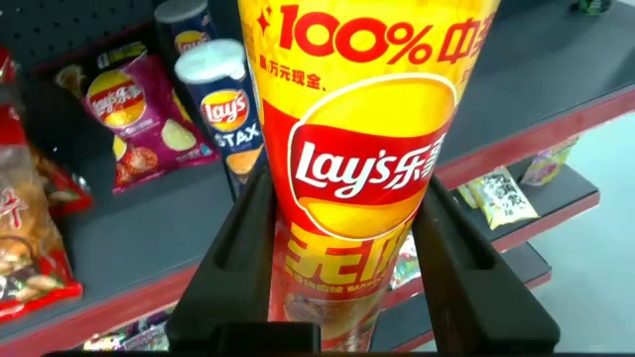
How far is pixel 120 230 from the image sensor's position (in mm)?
433

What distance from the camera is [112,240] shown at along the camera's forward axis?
1.388ft

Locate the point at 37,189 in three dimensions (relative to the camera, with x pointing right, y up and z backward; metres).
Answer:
(-0.376, -0.011, -0.414)

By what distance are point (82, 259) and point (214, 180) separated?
19.5 centimetres

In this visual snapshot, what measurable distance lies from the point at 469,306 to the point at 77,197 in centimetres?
57.0

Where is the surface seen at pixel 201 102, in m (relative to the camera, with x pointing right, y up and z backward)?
(-0.120, 0.079, -0.318)

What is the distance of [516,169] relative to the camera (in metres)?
0.883

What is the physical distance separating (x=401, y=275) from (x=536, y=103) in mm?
446

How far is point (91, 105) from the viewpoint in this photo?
0.434 meters

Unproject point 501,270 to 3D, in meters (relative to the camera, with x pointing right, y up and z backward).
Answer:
(0.041, -0.020, -0.074)

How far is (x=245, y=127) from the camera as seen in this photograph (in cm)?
34.8

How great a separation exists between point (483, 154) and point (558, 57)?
302mm

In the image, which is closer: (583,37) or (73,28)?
(73,28)

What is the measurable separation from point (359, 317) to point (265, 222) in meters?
0.058

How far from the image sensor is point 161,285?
0.375 m

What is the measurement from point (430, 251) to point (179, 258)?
1.200ft

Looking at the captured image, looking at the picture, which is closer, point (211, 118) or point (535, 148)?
point (211, 118)

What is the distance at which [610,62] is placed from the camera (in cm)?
54.9

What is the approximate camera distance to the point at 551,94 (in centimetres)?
50.8

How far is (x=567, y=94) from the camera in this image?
1.655 feet

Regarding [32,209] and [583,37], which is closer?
[32,209]
